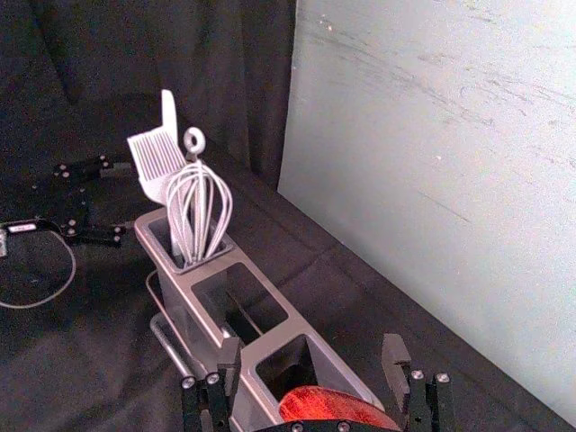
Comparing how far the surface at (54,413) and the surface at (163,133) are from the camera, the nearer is the surface at (163,133).
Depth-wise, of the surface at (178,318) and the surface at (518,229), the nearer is the surface at (178,318).
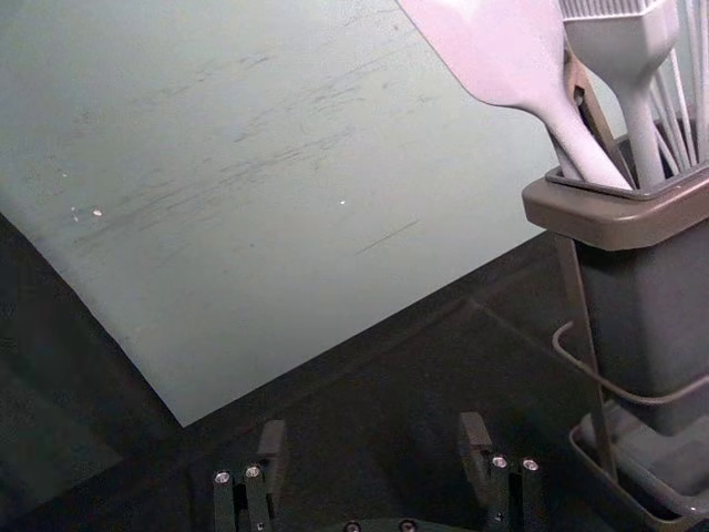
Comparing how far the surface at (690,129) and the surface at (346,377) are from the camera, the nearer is the surface at (690,129).
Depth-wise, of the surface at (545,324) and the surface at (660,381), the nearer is the surface at (660,381).
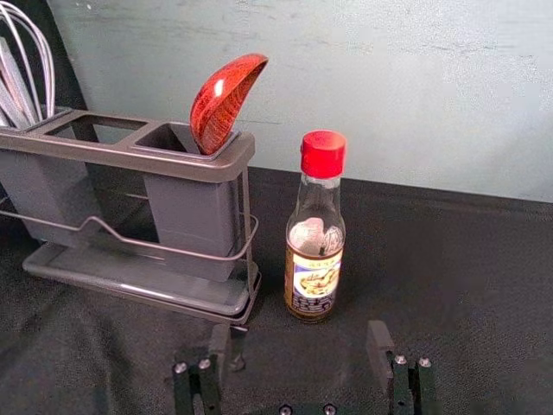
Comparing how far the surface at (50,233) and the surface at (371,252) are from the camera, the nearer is the surface at (50,233).
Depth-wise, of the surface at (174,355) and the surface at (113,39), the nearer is the surface at (174,355).
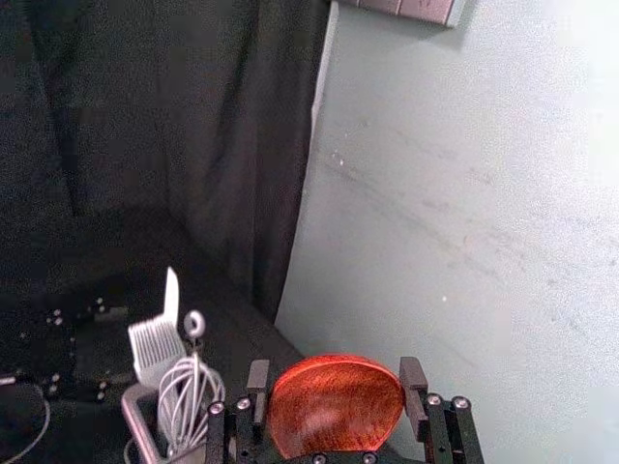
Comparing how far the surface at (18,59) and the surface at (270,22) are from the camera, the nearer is the surface at (18,59).
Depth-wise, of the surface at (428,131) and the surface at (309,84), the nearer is the surface at (428,131).
